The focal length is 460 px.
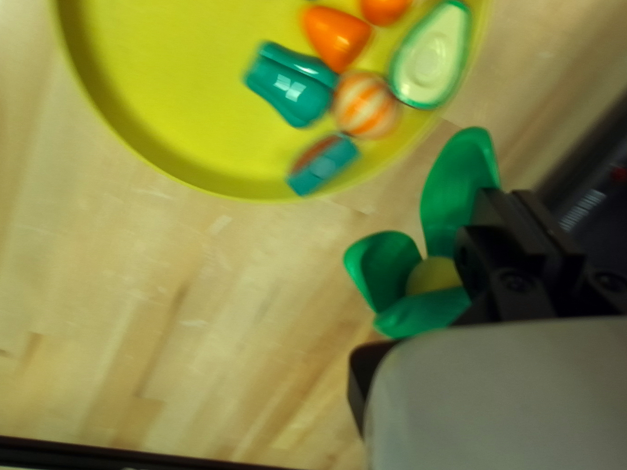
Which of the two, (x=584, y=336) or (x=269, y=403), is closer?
(x=584, y=336)

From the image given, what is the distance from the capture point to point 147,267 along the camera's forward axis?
1.253ft

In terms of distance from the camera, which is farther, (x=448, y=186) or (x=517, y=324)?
(x=448, y=186)

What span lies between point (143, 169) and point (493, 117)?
26.4 cm

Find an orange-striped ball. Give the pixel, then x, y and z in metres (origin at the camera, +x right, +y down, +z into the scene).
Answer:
[365,105], at (0.034, -0.084, 0.299)

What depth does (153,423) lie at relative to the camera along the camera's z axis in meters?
0.498

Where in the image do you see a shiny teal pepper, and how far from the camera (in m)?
(293, 86), 0.290 m

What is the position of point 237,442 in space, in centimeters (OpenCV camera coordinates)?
(-8.9, 24.3, 54.2)

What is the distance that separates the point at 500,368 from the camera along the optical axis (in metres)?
0.070

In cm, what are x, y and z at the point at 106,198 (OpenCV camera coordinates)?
(-15.3, -2.7, 34.0)

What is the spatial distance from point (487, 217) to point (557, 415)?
0.280ft

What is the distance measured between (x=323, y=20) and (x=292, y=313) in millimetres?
263

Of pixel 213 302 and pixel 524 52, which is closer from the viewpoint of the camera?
pixel 524 52

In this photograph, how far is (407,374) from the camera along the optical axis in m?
0.071

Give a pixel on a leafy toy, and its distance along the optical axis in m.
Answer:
[457, 186], 0.164 m

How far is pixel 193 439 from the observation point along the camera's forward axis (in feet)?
1.722

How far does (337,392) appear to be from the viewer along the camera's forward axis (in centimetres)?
51.8

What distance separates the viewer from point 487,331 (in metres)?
0.077

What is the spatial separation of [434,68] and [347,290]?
0.214 m

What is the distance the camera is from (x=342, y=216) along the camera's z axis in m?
0.382
